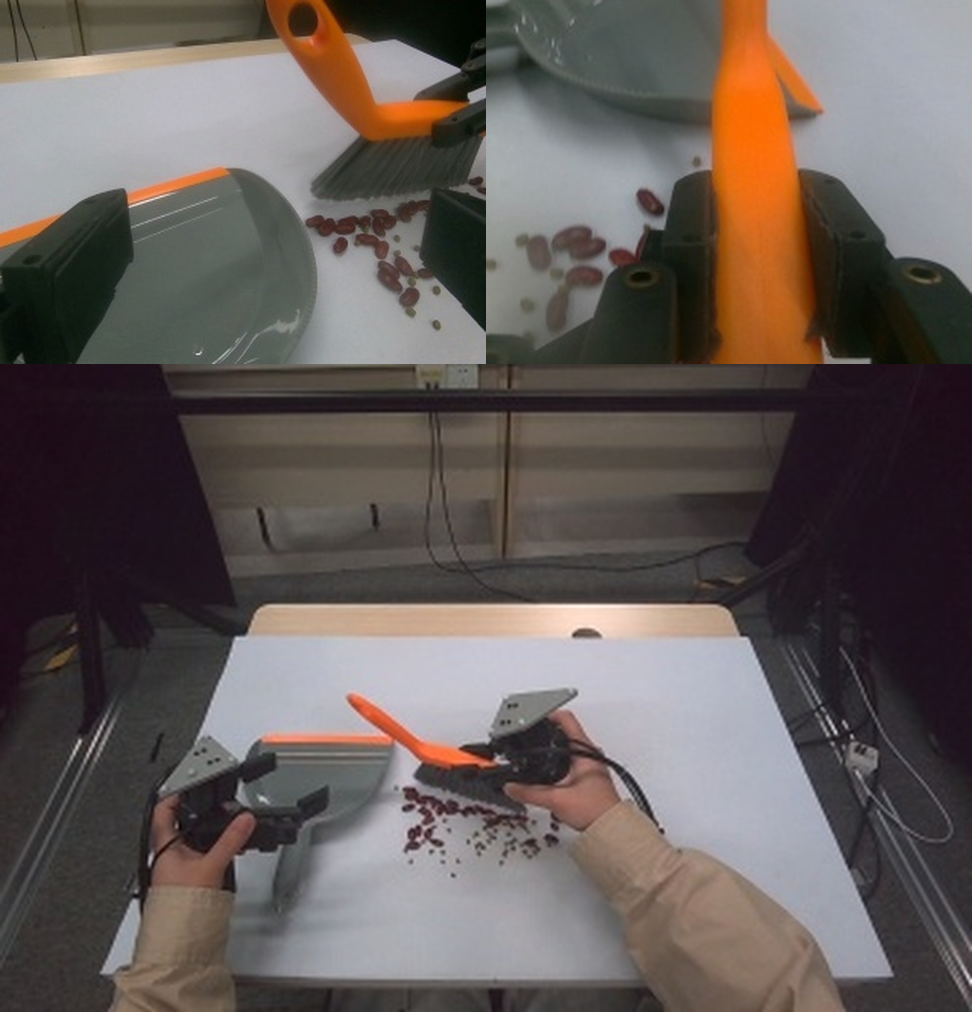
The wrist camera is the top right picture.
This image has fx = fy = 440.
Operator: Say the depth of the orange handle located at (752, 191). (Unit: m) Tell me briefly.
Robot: 0.087m from the camera.
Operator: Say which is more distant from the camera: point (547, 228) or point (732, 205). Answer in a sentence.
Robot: That's point (547, 228).
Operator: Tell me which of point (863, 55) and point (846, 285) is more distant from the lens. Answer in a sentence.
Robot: It's point (863, 55).
